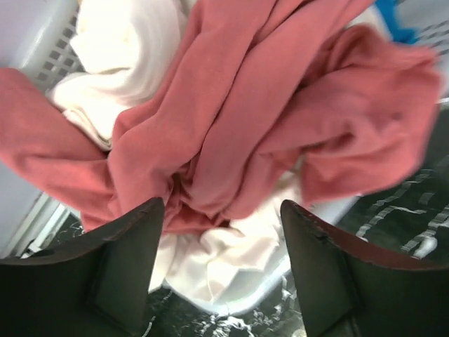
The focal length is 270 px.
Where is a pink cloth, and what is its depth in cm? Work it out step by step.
Pixel: (228, 122)
Edge pixels: (4, 162), (434, 60)
Apparent size = sqrt((434 - 4)**2 + (162 - 60)**2) = 442 px
Actual size ~ 26.9 cm
Depth = focal length * actual size / apparent size = 270 * 26.9 / 442 = 16.4 cm
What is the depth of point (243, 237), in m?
0.198
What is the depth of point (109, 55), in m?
0.175
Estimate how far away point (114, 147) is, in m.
0.155
